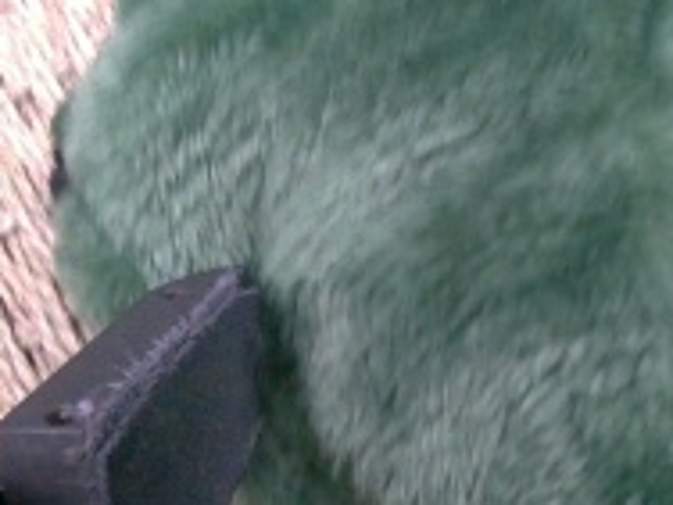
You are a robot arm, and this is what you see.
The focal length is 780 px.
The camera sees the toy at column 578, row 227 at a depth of 7.6 centimetres.
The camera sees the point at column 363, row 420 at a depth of 8.6 centimetres.
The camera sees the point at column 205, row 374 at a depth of 7.9 centimetres.
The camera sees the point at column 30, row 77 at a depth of 18.8 centimetres.
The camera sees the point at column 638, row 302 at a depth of 7.2 centimetres.
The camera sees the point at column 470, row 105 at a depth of 8.4 centimetres.
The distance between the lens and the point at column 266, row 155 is 9.6 centimetres.
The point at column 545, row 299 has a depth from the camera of 7.6 centimetres.
